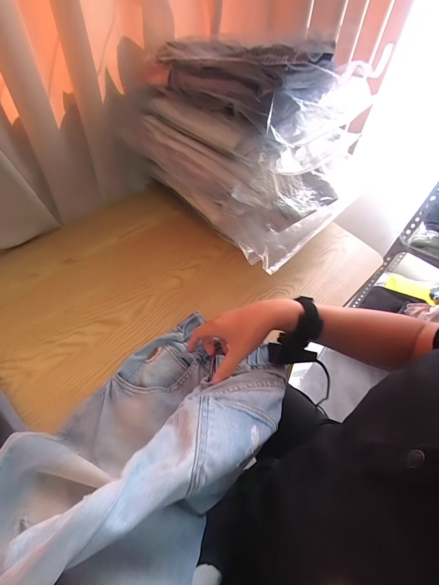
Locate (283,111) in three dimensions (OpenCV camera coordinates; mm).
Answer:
(111, -316, 499)

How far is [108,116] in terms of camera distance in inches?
23.62

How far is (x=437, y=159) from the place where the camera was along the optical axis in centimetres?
106.9

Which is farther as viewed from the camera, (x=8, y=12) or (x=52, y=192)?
(x=52, y=192)

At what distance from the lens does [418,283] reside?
4.464ft

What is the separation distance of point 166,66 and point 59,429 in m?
0.68

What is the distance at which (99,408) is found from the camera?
41.5 centimetres

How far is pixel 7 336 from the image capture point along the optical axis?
509 mm

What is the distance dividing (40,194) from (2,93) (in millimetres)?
189

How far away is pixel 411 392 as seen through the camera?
22.6 centimetres

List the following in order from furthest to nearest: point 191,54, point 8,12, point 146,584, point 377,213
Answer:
point 377,213 → point 191,54 → point 8,12 → point 146,584

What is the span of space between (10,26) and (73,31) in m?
0.10

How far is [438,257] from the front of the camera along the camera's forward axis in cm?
86.9

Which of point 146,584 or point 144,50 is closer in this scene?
point 146,584

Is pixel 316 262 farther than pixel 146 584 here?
Yes

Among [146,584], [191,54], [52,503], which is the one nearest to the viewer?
[146,584]

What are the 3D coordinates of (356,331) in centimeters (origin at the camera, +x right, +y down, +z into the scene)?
(19.4, 5.5, 40.6)

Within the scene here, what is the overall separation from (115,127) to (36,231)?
291 mm

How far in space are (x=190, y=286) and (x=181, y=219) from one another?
0.20m

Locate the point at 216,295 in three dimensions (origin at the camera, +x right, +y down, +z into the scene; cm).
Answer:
(-0.7, 0.6, 59.3)

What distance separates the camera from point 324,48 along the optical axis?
1.525 feet

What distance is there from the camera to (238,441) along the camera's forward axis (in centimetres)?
28.4

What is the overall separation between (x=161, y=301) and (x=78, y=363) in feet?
0.59
